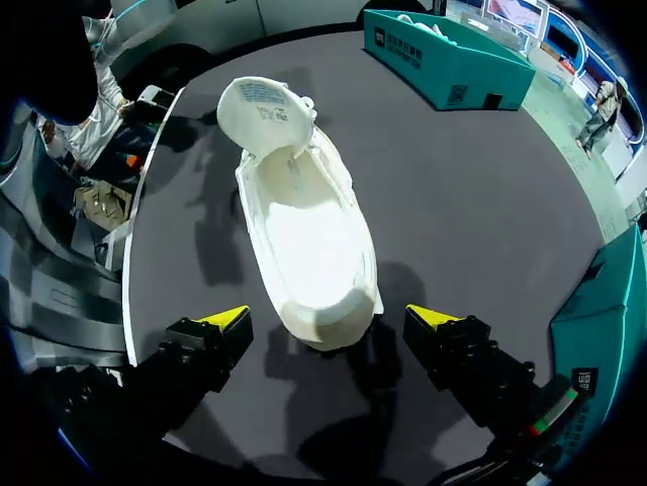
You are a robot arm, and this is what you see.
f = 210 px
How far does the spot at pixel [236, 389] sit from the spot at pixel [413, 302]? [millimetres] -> 221 millimetres
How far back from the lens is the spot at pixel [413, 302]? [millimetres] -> 199 millimetres
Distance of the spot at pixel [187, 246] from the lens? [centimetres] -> 26 centimetres
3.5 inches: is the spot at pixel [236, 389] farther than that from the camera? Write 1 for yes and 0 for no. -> 1
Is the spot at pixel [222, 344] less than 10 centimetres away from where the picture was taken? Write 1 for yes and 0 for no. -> 1
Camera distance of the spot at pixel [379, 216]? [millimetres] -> 241 millimetres
